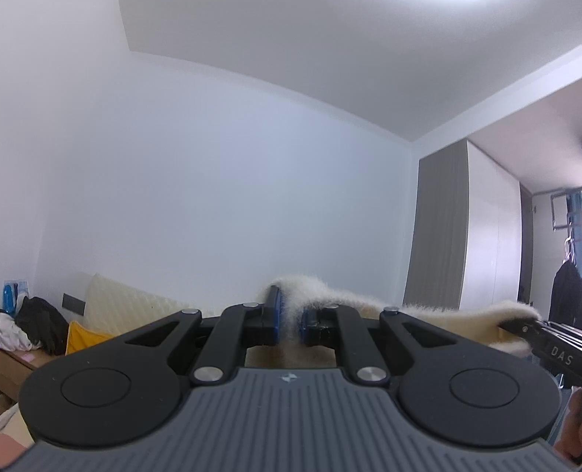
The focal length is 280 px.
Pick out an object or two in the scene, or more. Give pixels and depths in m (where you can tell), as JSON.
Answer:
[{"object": "cream fleece garment", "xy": [350, 302]}, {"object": "cream quilted headboard", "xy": [121, 310], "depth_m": 1.230}, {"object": "wooden side table", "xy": [14, 361]}, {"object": "yellow pillow", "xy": [82, 337], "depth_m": 1.047}, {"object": "plain white wall", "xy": [217, 181], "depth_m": 1.585}, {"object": "hanger", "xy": [568, 247]}]

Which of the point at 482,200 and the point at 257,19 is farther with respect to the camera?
the point at 482,200

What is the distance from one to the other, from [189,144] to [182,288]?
85.4cm

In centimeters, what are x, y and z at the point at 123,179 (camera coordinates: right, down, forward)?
(-101.2, -33.5, 144.9)

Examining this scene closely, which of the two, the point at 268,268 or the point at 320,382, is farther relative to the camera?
the point at 268,268

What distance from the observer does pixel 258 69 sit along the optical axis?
58.94 inches

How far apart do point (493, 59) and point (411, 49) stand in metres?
0.488

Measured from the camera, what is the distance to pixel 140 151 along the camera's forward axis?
58.53 inches

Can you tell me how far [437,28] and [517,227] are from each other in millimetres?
1404

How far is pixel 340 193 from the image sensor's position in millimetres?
1750

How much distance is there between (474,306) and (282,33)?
5.969 ft

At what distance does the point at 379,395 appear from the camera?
2.20 inches

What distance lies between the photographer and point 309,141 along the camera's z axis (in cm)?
175.1

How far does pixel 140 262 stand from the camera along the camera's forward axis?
1.412 metres

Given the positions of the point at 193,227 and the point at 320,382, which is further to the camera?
the point at 193,227

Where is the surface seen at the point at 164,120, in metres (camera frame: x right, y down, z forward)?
(-0.804, -0.728, 1.540)

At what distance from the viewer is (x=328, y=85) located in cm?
154.3

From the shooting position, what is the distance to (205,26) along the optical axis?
1.182 metres
